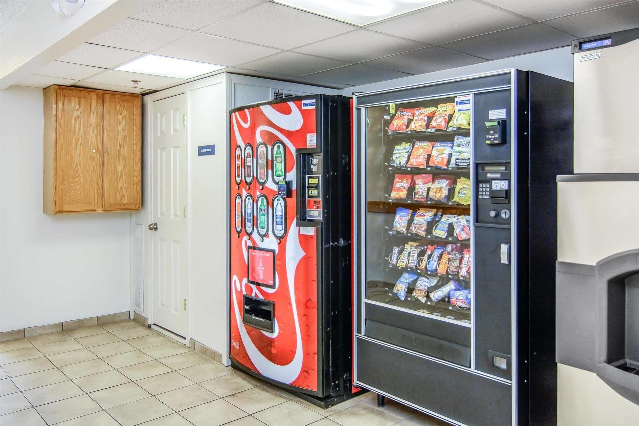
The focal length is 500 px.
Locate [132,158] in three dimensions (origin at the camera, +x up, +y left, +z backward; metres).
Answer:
(0.54, 1.84, -4.91)

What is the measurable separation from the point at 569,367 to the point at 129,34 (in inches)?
111

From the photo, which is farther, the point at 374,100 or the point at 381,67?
the point at 381,67

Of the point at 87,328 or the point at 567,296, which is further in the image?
the point at 87,328

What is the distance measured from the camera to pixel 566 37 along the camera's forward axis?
297 cm

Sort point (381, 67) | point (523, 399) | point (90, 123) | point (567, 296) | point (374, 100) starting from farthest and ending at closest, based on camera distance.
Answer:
point (90, 123) > point (381, 67) > point (374, 100) > point (523, 399) > point (567, 296)

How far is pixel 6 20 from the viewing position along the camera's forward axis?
377 centimetres

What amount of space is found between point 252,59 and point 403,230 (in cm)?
161

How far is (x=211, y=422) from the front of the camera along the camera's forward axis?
2980 millimetres

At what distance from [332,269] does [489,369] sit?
3.70ft

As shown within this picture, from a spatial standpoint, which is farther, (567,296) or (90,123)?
(90,123)

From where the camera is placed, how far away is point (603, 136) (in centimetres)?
193

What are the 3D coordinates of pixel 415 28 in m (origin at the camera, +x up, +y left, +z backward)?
(1.03, -0.53, -2.78)

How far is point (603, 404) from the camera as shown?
1.96 meters

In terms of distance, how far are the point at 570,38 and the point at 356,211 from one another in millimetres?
1632

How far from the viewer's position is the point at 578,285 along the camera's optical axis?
6.60 feet

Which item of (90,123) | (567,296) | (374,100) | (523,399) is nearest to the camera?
(567,296)

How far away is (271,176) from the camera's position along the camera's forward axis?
337 centimetres

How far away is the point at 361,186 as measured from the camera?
310 centimetres

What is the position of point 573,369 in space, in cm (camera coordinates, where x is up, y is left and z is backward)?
(-64, -105, -206)

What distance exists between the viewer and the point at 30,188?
4.62m

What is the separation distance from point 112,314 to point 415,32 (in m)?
4.11

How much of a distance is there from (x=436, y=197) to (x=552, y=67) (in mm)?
1294
